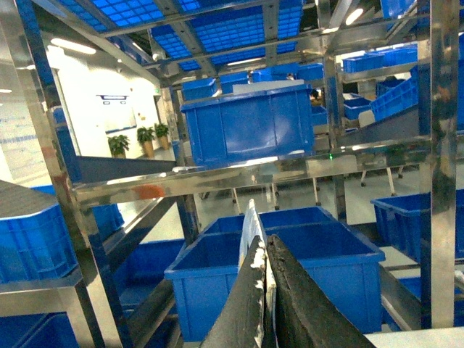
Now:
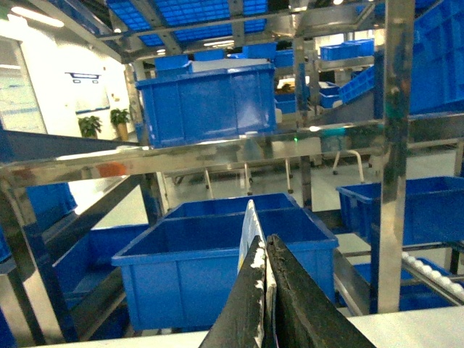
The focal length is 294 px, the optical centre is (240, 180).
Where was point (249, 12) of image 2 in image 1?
[281, 35]
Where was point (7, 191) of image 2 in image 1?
[75, 208]
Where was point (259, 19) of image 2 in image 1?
[291, 41]
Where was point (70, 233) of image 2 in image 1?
[122, 248]
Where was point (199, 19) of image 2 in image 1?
[234, 45]
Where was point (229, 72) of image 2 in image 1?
[268, 93]
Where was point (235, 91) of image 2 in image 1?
[275, 111]
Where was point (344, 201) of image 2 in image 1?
[379, 214]
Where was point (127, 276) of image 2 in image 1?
[179, 289]
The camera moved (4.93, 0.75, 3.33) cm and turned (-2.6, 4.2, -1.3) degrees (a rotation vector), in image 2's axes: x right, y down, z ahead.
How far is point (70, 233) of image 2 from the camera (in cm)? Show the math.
Match in image 1: (122, 248)
Lens distortion: small
Without the rotation = (122, 248) rotated by (2.6, -4.2, 1.3) degrees = (96, 233)
Parallax in x = 96 − 70 = 26 px
Pixels from centre = 96 − 240 = -144 px
Depth = (focal length × move right − pixels from centre × move ahead) / parallax = (294 × 4.93 − (-144) × 3.33) / 26 = (1449.42 − (-479.52)) / 26 = 1928.94 / 26 = 74.2 cm
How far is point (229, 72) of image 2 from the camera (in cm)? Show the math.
Match in image 1: (268, 93)
Lens distortion: small
Without the rotation = (268, 93) rotated by (2.6, -4.2, 1.3) degrees = (249, 79)
Parallax in x = 249 − 229 = 20 px
Pixels from centre = 249 − 240 = 9 px
Depth = (focal length × move right − pixels from centre × move ahead) / parallax = (294 × 4.93 − 9 × 3.33) / 20 = (1449.42 − 29.97) / 20 = 1419.45 / 20 = 71.0 cm
